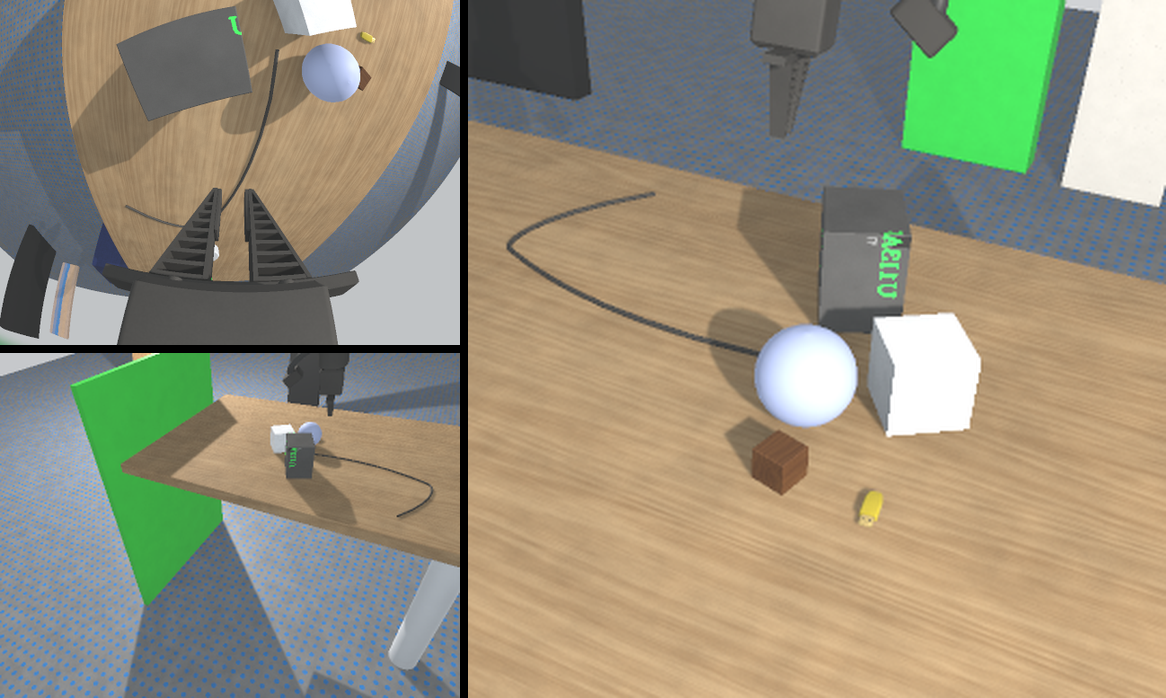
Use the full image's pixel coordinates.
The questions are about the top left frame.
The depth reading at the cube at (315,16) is 4.4 in.
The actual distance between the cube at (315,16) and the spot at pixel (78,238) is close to 93.0 in.
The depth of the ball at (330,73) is 5.7 in.
